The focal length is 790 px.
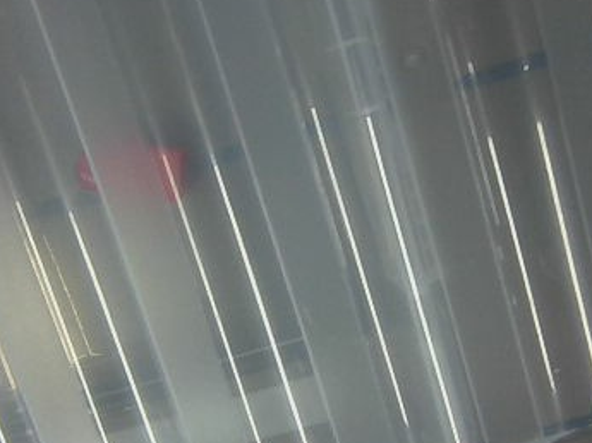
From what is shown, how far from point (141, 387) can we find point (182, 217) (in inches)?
3.18

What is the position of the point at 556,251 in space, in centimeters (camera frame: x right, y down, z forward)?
(10.9, 1.3, 32.8)

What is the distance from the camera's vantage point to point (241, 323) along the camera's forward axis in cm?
34.9

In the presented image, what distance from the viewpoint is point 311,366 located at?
351 millimetres

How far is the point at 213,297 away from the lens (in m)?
0.348

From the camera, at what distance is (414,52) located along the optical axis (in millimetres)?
315

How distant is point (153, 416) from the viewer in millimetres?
361

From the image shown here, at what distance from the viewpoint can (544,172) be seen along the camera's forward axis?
32.2 cm

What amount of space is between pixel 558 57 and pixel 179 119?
0.156 m

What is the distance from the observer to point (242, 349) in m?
0.352

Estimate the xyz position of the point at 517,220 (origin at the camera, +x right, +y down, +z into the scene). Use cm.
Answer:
(9.2, 0.0, 32.6)

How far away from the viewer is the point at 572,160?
0.321 m

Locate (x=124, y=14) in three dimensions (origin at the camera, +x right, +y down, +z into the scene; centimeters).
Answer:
(-7.0, -8.4, 32.7)

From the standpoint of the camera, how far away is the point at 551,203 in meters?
0.324
